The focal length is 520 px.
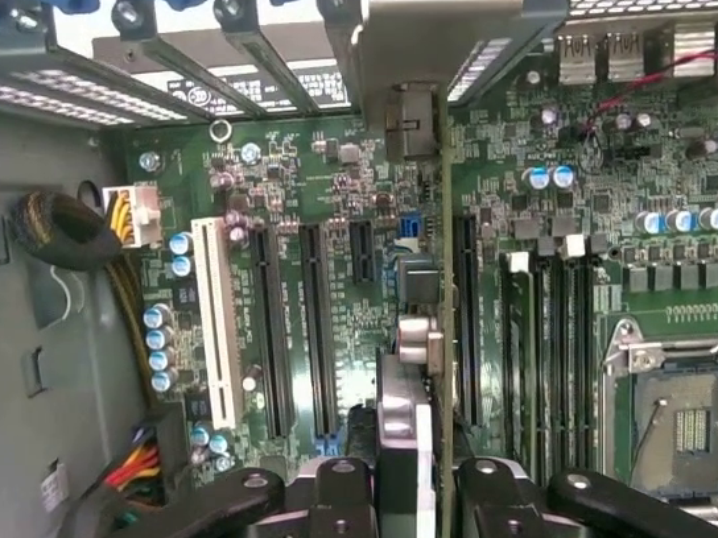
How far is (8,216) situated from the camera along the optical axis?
0.515 ft

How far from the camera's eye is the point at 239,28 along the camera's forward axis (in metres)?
0.103

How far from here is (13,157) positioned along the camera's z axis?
16.0cm

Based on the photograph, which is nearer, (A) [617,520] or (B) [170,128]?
(A) [617,520]

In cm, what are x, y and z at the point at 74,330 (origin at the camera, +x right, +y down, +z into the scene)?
(-10.1, 2.2, 18.7)

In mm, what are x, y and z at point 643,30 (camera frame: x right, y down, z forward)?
(100, -84, 178)

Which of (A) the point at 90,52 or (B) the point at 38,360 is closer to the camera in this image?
(A) the point at 90,52

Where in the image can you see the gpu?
(407, 375)

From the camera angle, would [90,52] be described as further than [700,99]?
No

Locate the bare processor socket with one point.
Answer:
[690, 419]

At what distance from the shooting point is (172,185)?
21.3 cm

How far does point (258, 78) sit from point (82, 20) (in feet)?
0.173

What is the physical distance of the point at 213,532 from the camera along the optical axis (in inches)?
3.46

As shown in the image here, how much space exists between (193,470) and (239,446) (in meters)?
0.022

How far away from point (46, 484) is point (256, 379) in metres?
0.081

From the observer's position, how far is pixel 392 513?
4.38 inches

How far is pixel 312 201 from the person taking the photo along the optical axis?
212 mm

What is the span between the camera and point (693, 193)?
8.09 inches

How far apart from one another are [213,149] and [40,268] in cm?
7.7
